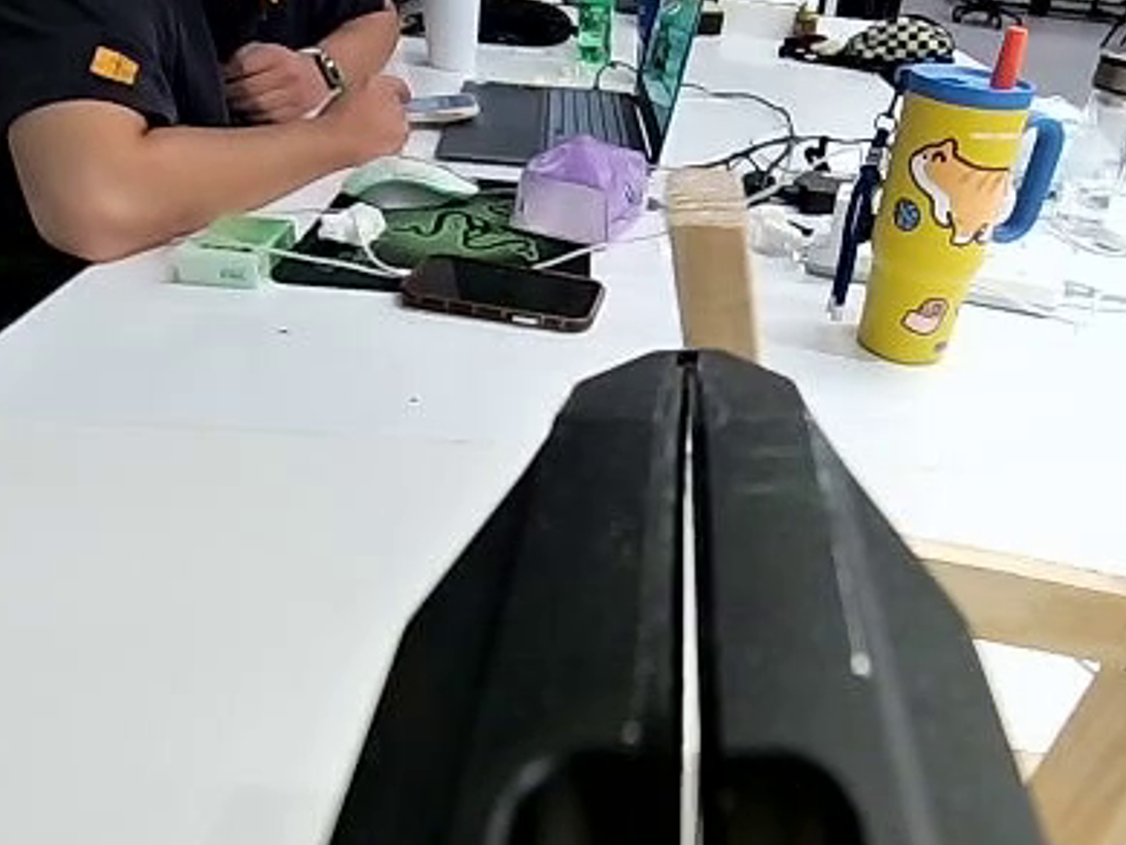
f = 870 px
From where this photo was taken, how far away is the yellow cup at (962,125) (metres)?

Approximately 0.570 m

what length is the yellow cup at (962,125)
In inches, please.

Approximately 8.1 in

